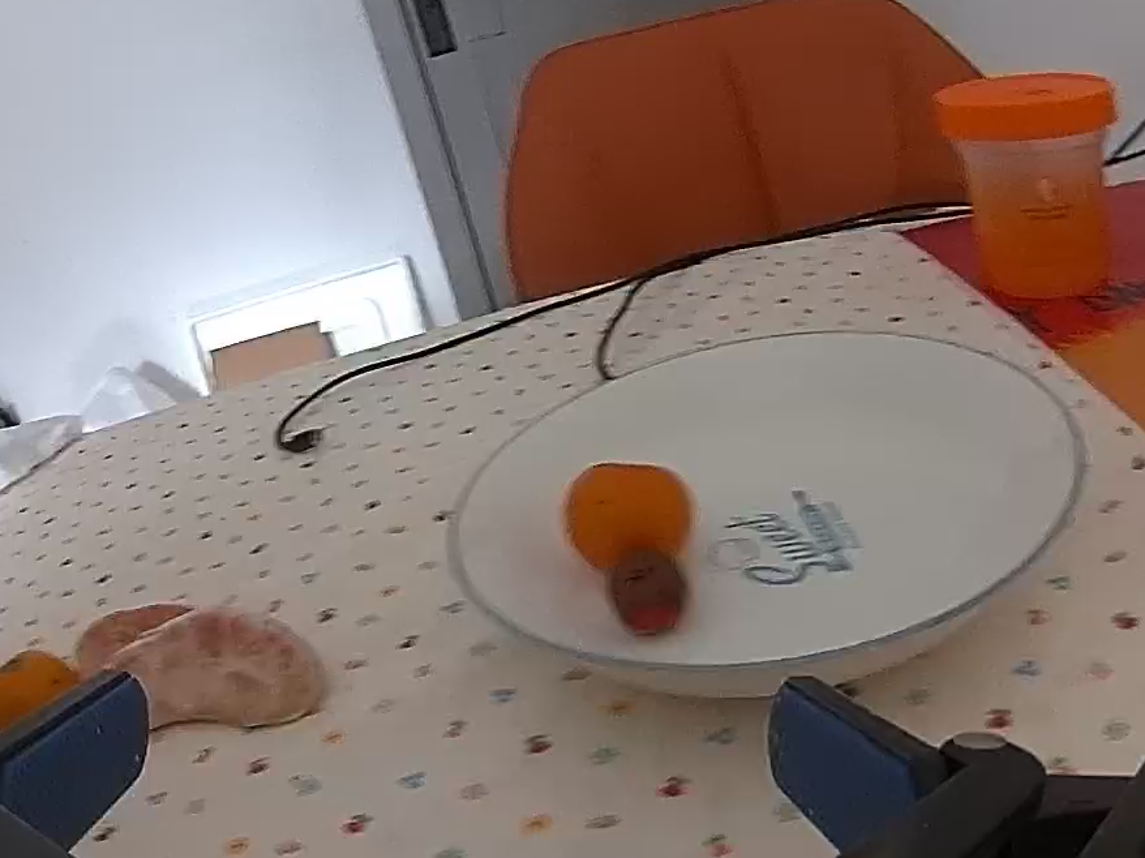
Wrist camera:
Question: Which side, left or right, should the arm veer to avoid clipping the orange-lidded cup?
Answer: left

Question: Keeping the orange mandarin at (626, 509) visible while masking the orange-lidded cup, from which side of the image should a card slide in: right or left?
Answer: right

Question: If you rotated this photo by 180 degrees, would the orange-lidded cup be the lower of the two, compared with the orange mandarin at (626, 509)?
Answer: yes

